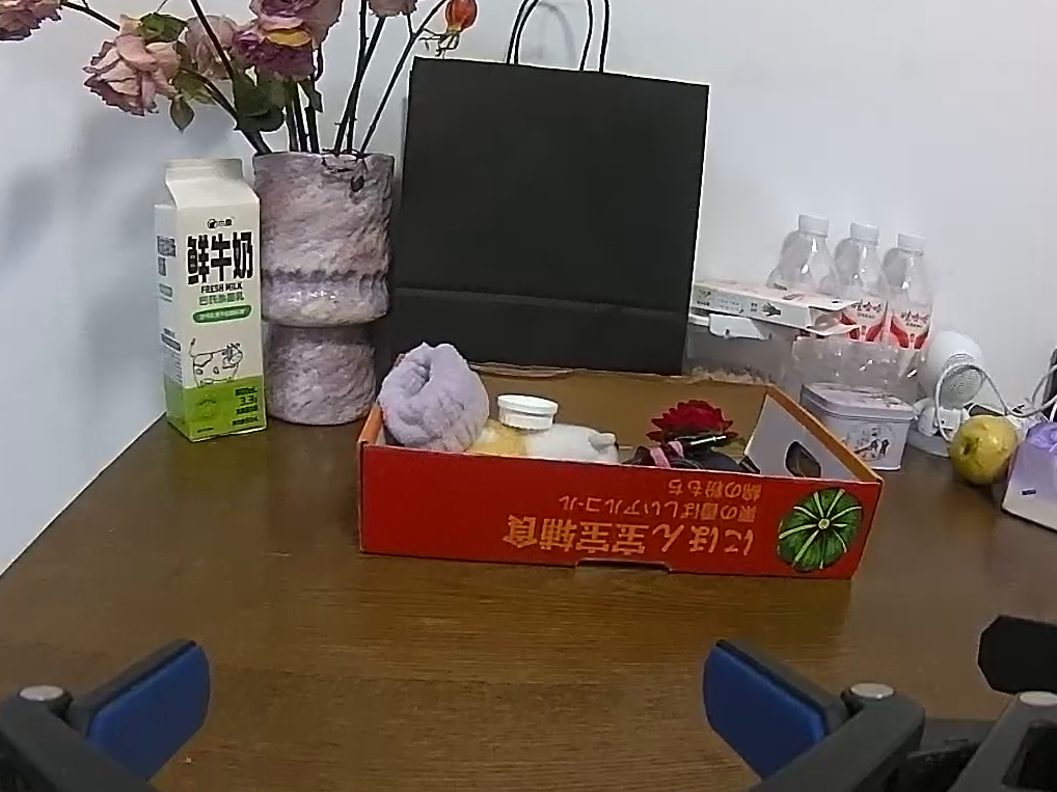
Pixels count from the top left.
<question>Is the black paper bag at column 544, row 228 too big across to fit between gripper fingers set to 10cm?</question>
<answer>yes</answer>
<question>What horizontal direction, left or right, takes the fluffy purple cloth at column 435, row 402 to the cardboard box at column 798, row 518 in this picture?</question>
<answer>right</answer>
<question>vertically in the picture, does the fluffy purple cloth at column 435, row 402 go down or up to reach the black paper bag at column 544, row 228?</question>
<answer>up</answer>
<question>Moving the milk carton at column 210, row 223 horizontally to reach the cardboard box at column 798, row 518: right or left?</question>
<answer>right</answer>
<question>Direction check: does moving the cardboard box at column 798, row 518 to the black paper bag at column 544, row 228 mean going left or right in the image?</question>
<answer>left</answer>
